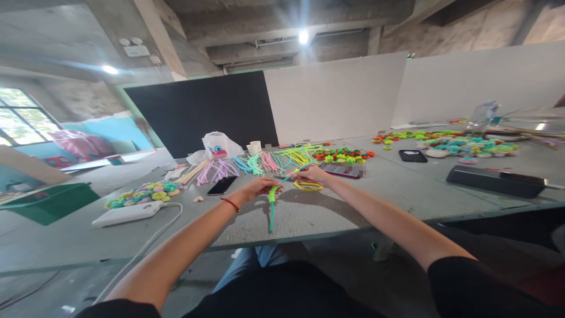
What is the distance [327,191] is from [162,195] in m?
0.582

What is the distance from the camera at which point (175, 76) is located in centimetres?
210.5

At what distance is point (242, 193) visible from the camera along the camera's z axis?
0.366 m

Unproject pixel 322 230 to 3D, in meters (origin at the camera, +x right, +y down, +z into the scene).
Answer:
(0.089, 0.205, 0.300)

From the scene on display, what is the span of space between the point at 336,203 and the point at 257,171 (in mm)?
365

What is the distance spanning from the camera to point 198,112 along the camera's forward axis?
86.5cm

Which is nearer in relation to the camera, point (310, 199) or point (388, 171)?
point (310, 199)

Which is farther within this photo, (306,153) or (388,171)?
(306,153)

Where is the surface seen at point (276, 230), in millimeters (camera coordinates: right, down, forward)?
(-11, 214, 318)

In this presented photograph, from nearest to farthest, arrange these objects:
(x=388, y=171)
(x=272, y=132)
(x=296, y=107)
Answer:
(x=388, y=171) < (x=296, y=107) < (x=272, y=132)

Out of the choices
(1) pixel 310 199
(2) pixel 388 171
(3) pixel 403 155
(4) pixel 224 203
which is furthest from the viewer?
(3) pixel 403 155

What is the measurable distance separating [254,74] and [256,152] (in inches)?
23.05

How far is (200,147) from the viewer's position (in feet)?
3.341

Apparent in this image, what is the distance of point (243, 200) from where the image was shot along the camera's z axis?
1.214 feet

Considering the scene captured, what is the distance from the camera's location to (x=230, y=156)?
2.943 feet

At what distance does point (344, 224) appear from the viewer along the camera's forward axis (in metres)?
0.308

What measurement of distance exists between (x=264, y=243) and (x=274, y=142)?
0.863 metres

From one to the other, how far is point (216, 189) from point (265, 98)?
0.750 metres

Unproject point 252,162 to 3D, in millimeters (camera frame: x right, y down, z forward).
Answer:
(-144, 17, 705)

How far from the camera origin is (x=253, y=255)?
0.451m

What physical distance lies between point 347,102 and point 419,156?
0.597 meters

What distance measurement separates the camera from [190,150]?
3.448 feet

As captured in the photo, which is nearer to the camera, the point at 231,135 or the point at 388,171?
the point at 388,171
